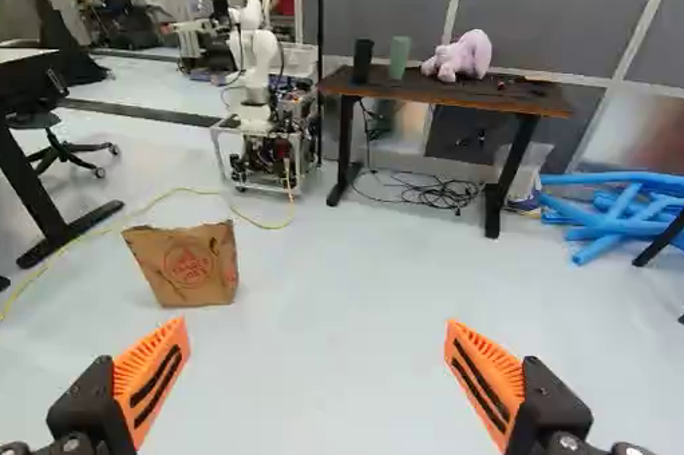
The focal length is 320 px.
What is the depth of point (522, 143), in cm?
144.6
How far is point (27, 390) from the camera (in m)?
1.03
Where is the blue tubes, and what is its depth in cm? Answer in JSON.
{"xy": [633, 210], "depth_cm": 155.3}
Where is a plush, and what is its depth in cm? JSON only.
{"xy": [459, 55], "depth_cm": 148.8}
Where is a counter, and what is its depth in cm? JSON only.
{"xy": [419, 88], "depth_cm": 143.2}
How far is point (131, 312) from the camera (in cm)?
127.1
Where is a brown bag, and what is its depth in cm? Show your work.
Location: (188, 265)
Edges: (140, 268), (235, 261)
Apparent size = √((235 − 140)² + (268 − 261)²) = 95 px
Real size ≈ 34.7 cm
Distance from the camera = focal length × real size ÷ apparent size = 320 × 34.7 ÷ 95 = 116.9 cm
